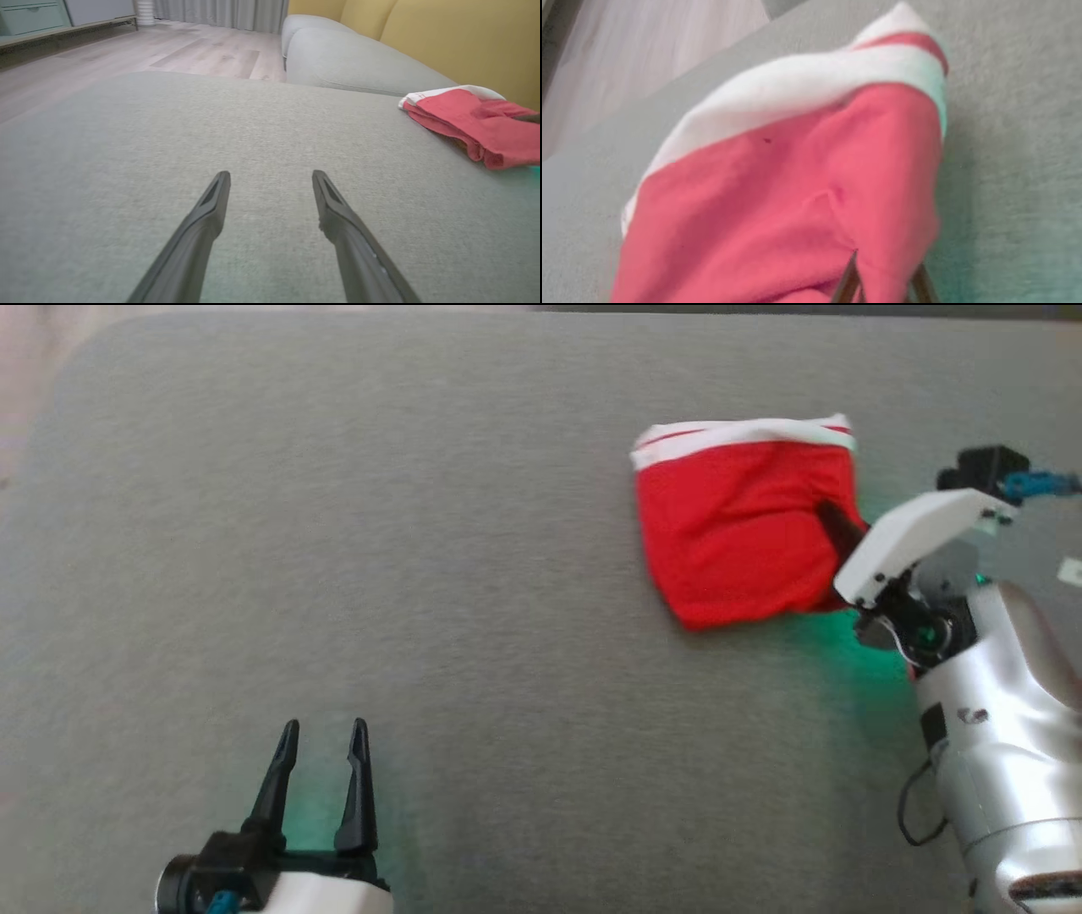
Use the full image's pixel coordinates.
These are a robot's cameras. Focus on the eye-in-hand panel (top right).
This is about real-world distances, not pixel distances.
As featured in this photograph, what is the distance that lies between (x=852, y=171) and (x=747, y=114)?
0.145 ft

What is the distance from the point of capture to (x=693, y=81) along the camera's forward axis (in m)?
0.306

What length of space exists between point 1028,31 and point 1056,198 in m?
0.065

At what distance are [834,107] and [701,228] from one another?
0.186 ft

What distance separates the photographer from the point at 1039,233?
3.93 inches

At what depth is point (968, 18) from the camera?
0.157 m

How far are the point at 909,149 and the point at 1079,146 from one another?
0.056m

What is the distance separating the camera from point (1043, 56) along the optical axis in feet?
0.415

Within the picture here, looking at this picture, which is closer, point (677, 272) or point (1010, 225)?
point (1010, 225)

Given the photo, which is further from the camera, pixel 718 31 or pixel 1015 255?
pixel 718 31

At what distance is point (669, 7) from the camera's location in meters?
1.536

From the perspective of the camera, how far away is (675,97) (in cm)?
31.3

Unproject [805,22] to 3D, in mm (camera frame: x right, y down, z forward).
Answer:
(-2, -71, 241)

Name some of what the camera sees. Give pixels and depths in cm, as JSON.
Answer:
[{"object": "garment", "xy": [752, 242], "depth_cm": 11.7}]

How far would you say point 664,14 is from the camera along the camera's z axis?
1.535 m

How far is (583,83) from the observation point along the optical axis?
70.88 inches

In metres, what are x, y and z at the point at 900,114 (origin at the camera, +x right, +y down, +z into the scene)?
(0.022, -0.009, 0.098)

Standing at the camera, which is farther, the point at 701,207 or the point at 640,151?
the point at 640,151
